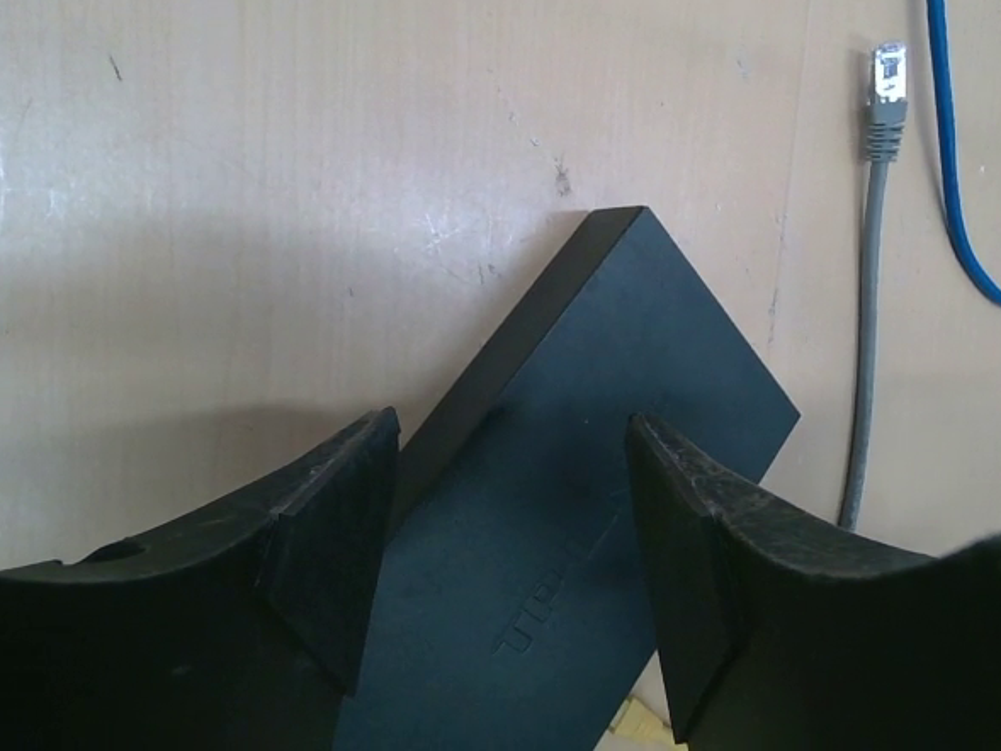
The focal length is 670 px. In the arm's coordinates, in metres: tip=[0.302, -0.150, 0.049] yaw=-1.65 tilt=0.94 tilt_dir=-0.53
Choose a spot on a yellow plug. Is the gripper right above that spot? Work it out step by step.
Yellow plug: at (638, 724)
Where the gripper would land: (479, 414)
Gap right in the image ≈ 0.068 m
Gap up in the image ≈ -0.116 m
Image right, in the arm's axes = (cos(yaw), sin(yaw)) = (cos(-1.65), sin(-1.65)) = (-0.079, -0.997)
Image up, in the arm's axes = (-sin(yaw), cos(yaw)) = (0.997, -0.079)
Move = gap right × image right + gap up × image up = 0.068 × (-0.079, -0.997) + (-0.116) × (0.997, -0.079) = (-0.121, -0.059) m
New position = tip + move = (0.302, -0.150) + (-0.121, -0.059) = (0.181, -0.209) m
Length of the move = √((-0.121)² + (-0.059)²) = 0.135 m
Lined up (within 0.02 m)? 0.135 ≥ 0.02, so no
